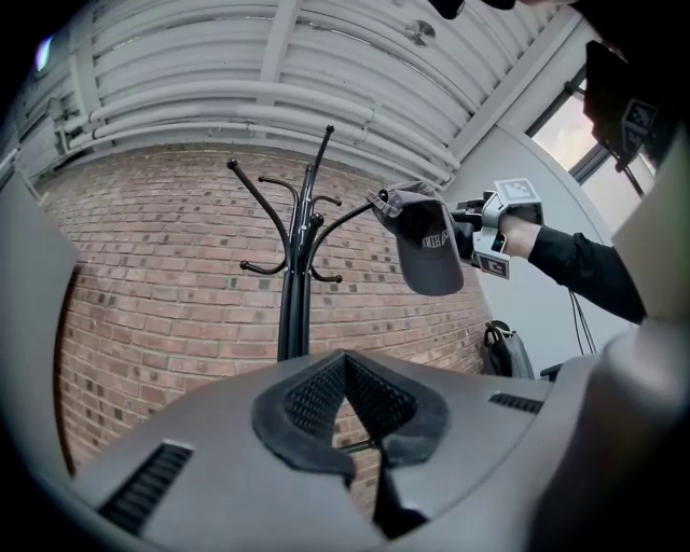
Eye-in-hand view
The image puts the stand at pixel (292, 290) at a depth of 29.0cm.
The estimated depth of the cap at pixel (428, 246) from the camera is 31.4cm.
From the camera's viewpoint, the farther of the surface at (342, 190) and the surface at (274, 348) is the surface at (342, 190).
